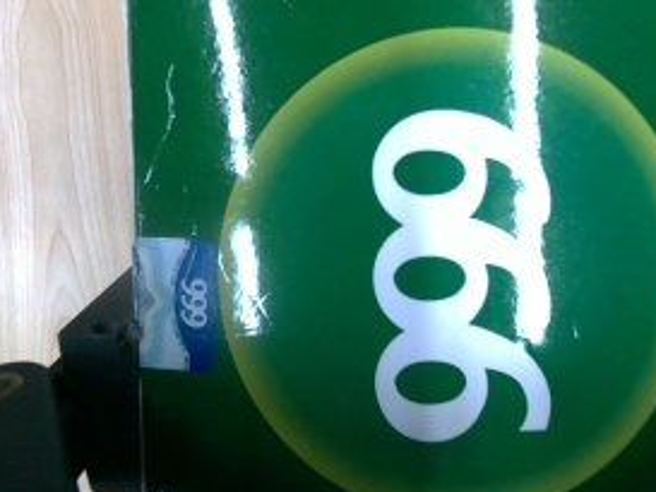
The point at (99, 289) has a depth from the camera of 28.9 cm.
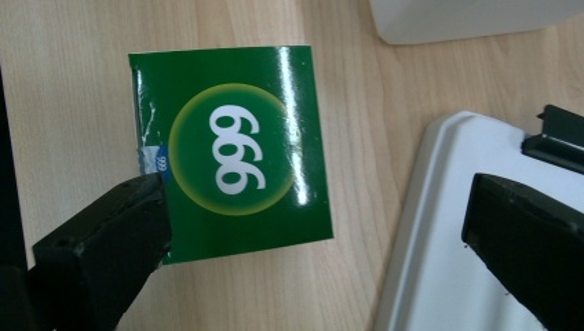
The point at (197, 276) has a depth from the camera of 19.0 cm.
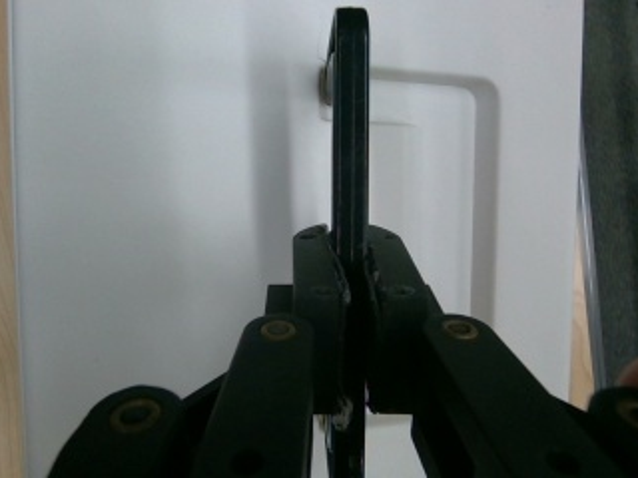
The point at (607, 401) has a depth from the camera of 6.2 cm.
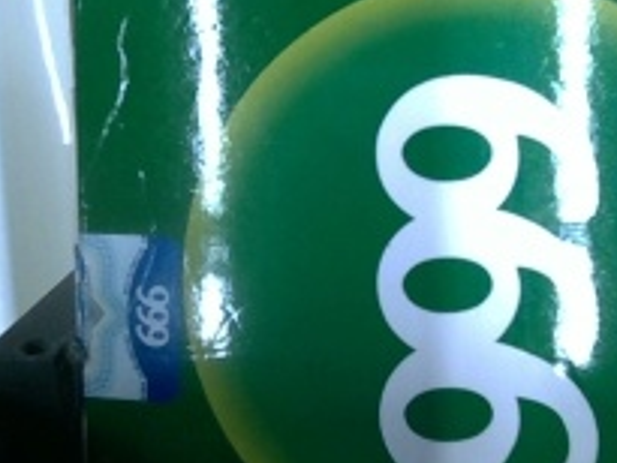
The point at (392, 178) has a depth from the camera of 5.2 cm.
